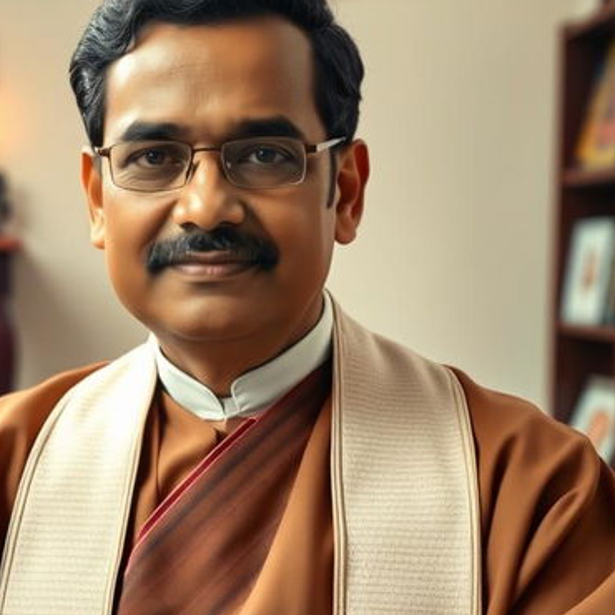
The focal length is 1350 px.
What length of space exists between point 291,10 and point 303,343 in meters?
0.38

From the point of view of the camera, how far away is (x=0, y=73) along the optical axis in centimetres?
426

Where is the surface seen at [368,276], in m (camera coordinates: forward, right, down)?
(4.43, 0.20, -0.10)

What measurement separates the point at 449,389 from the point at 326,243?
0.23 metres

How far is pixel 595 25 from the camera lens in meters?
3.85

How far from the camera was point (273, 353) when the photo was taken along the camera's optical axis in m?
1.58

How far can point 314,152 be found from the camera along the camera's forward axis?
1519 millimetres

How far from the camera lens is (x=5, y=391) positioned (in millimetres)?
3982

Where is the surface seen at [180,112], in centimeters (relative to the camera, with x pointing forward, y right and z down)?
(146, -14, -21)

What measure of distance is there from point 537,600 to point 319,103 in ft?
1.96

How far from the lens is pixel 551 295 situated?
423cm

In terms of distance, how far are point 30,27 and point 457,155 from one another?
1437 millimetres

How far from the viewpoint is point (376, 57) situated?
4399 mm

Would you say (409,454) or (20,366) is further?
(20,366)

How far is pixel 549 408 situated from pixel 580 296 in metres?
0.48

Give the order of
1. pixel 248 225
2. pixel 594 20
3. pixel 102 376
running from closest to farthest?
1. pixel 248 225
2. pixel 102 376
3. pixel 594 20

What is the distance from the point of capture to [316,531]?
148 centimetres

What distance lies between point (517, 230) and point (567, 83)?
0.55 meters

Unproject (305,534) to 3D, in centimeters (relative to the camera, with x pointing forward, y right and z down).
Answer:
(146, 0, 24)

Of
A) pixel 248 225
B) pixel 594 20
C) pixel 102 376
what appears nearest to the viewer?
pixel 248 225

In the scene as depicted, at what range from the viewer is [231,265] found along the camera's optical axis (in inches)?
57.2

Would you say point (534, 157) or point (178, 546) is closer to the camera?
point (178, 546)

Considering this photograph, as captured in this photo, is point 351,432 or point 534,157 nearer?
point 351,432
